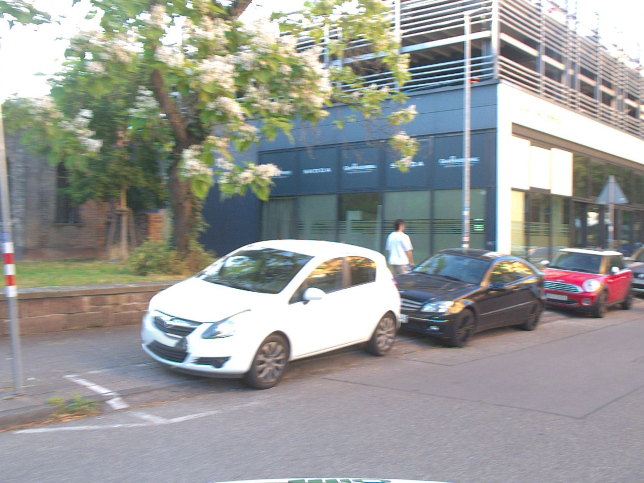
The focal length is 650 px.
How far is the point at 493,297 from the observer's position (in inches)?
437

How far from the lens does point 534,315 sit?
12.6 meters

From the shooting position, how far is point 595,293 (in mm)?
14561

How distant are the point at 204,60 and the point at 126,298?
15.8 ft

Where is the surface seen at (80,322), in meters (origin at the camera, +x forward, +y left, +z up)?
(9.63, 3.61, -1.15)

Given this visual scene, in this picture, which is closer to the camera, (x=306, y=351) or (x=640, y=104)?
(x=306, y=351)

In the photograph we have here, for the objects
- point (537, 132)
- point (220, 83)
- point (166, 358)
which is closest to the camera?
point (220, 83)

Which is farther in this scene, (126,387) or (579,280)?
(579,280)

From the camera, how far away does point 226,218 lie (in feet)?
82.5

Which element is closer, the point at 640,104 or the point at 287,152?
the point at 287,152

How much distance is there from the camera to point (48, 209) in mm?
24411

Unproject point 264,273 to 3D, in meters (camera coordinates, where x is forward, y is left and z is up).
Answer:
(8.07, 0.71, -0.38)

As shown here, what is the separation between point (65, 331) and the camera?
9.41 metres

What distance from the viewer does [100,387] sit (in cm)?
655

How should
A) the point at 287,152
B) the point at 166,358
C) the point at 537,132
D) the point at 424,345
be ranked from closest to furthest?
the point at 166,358, the point at 424,345, the point at 537,132, the point at 287,152

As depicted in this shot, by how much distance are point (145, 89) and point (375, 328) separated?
427cm

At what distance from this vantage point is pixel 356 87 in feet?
50.0

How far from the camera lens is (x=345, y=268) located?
27.8 ft

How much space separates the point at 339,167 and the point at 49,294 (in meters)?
13.8

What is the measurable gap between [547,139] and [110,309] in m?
15.9

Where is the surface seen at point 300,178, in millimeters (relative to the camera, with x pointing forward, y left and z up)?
(22836, 769, 2096)

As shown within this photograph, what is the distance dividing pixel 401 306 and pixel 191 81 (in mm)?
4734

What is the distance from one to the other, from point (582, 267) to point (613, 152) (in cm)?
1222
